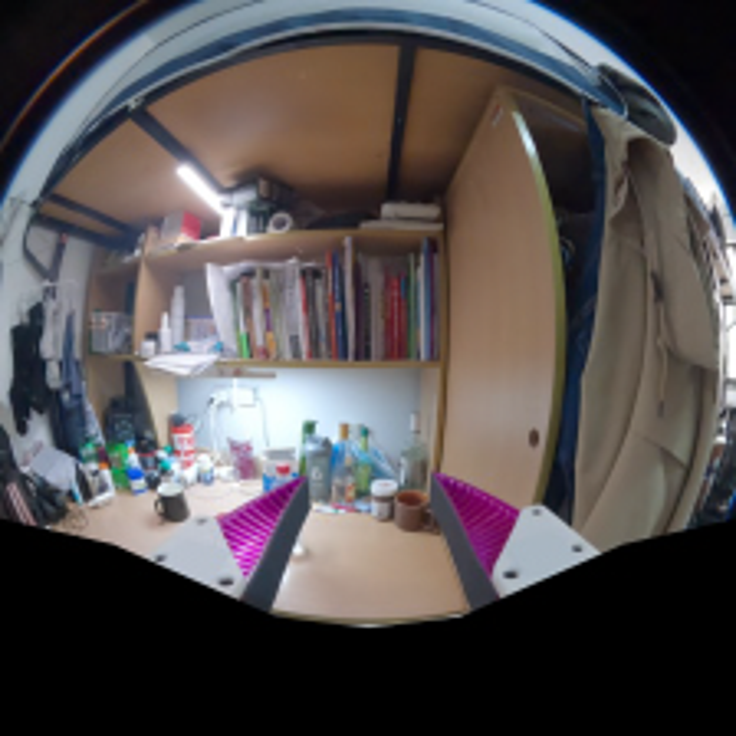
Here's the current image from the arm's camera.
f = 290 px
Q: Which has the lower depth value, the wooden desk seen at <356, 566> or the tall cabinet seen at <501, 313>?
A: tall cabinet
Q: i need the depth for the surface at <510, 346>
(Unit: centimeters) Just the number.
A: 40.8
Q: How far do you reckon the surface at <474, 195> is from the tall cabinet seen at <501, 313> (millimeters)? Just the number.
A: 285
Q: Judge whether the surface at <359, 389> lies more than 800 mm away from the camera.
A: Yep
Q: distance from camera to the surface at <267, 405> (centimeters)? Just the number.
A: 117.0
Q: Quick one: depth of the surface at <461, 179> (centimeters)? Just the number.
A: 56.7
